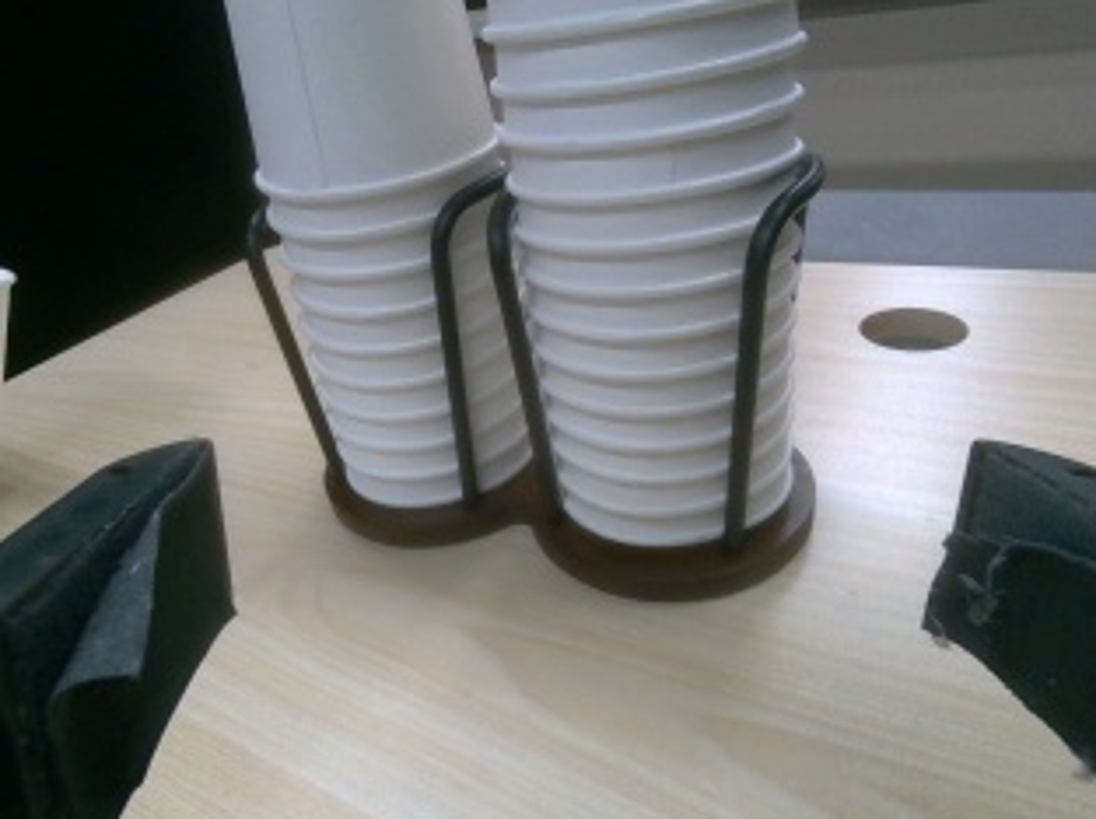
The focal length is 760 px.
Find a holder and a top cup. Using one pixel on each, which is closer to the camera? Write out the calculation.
Holder: pixel (688, 572), depth ≈ 25.1 cm
Top cup: pixel (358, 68), depth ≈ 22.1 cm
Depths: 22.1 < 25.1
Closer to the camera: top cup
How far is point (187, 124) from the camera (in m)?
1.30
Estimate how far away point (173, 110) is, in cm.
127.9
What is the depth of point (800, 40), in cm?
19.5
